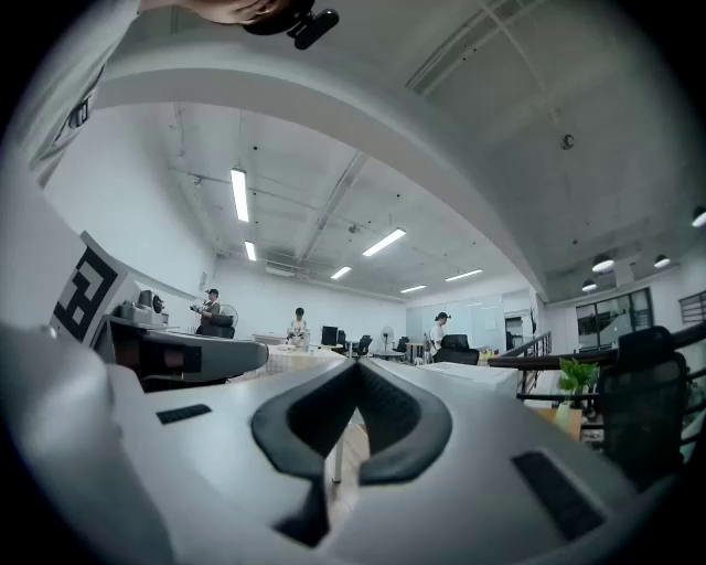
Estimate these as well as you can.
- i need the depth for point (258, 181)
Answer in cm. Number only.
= 219.9
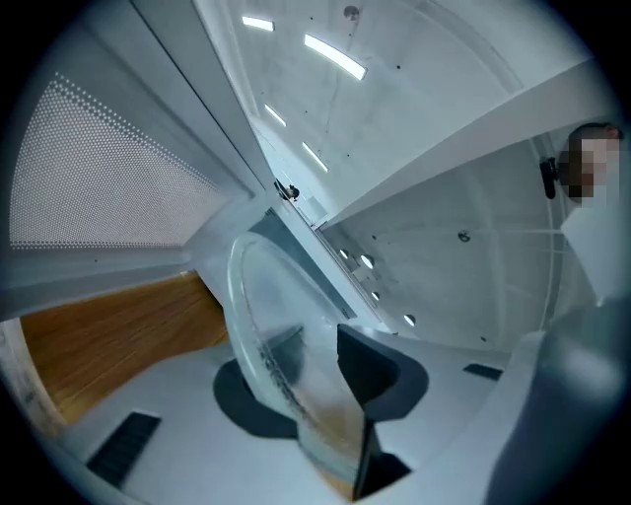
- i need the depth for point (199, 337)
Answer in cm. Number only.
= 18.8
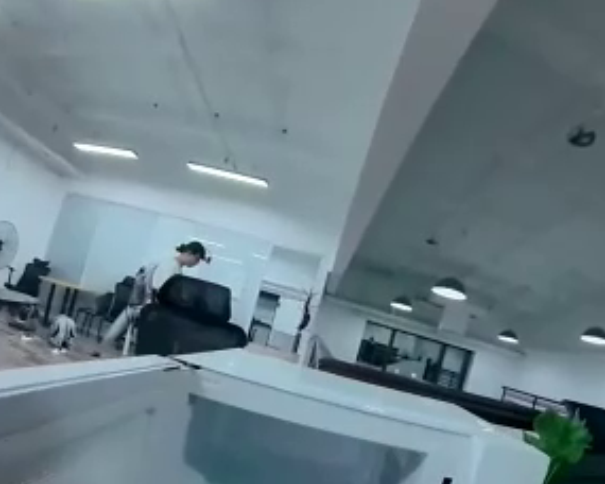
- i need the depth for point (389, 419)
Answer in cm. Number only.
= 28.2
